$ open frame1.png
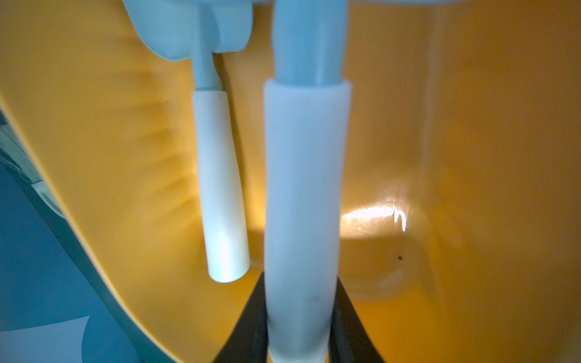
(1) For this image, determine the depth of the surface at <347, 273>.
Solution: Roughly 12.2cm from the viewpoint.
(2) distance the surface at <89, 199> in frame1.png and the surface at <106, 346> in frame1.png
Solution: That's roughly 46.7cm.
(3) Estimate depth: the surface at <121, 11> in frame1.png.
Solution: It's roughly 9.7cm from the lens.
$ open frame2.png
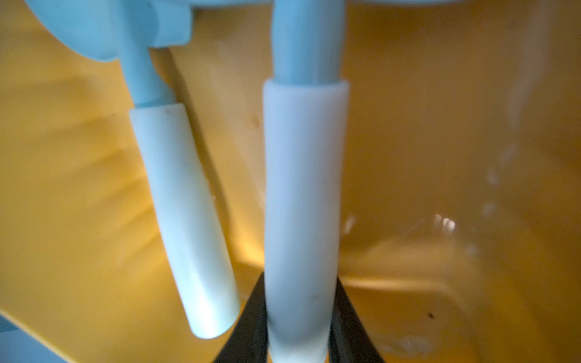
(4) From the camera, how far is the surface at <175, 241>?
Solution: I'd say 8.0cm.
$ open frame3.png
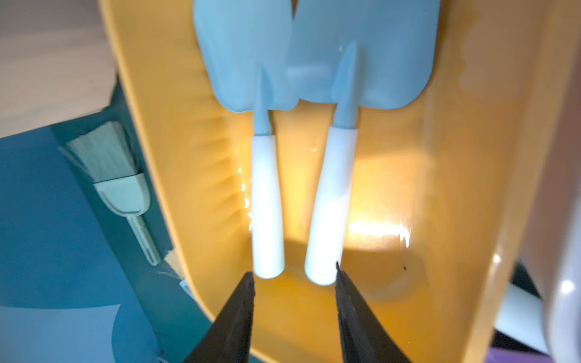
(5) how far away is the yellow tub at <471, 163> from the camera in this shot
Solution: About 7.9cm.
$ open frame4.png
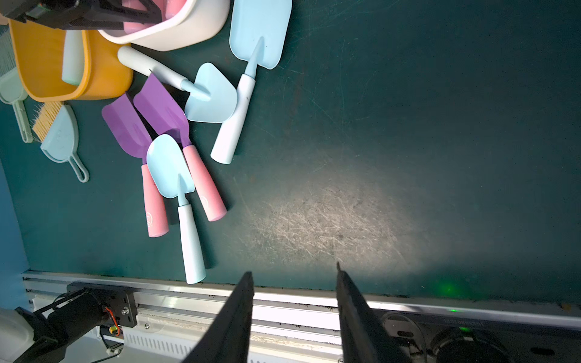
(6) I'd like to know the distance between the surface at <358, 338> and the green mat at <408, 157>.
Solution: Best guess: 18.3cm.
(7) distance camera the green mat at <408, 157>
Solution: I'd say 20.9cm.
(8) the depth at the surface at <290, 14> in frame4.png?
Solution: It's about 22.8cm away.
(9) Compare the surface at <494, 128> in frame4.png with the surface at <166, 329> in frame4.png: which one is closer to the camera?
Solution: It's the surface at <494, 128> in frame4.png.
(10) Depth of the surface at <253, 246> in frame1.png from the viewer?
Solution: I'd say 14.4cm.
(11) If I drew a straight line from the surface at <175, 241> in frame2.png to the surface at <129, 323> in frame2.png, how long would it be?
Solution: Straight line: 5.2cm.
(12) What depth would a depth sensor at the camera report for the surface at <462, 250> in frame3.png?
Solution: I'd estimate 8.2cm.
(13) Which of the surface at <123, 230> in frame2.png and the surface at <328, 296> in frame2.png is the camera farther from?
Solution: Looks like the surface at <123, 230> in frame2.png.
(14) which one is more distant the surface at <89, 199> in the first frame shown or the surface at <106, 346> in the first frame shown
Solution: The surface at <106, 346> in the first frame shown is the more distant one.
